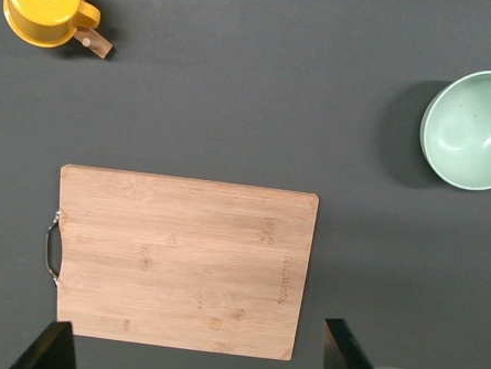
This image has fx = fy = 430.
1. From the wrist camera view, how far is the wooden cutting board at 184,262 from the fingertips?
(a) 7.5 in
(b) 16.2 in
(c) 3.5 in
(b) 16.2 in
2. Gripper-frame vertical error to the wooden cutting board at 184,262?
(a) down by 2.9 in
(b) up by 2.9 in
(a) down by 2.9 in
